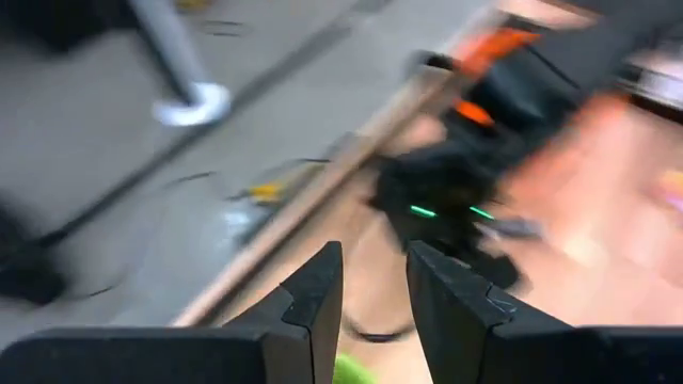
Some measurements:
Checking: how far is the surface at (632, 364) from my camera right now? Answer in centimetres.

3.6cm.

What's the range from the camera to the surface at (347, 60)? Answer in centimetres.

Close to 193.8cm.

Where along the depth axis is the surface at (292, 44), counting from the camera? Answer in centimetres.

Its depth is about 203.5cm.

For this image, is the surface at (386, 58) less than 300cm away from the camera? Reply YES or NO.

YES

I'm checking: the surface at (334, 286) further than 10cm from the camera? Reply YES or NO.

NO

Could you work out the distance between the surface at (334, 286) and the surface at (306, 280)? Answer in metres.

It comes to 0.007m.

